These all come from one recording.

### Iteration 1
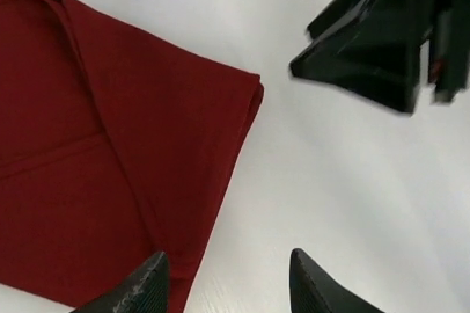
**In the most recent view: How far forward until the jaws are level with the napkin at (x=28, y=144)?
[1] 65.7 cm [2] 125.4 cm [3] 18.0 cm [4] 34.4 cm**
3


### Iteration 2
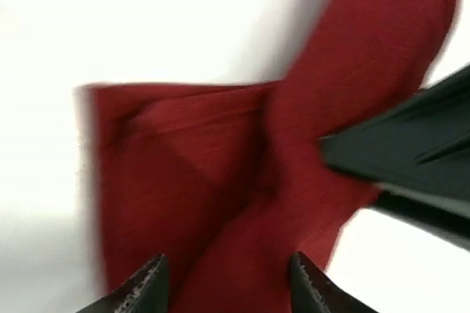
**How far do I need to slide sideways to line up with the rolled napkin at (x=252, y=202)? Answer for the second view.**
1.1 cm to the right.

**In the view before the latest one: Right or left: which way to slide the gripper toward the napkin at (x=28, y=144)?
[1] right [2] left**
2

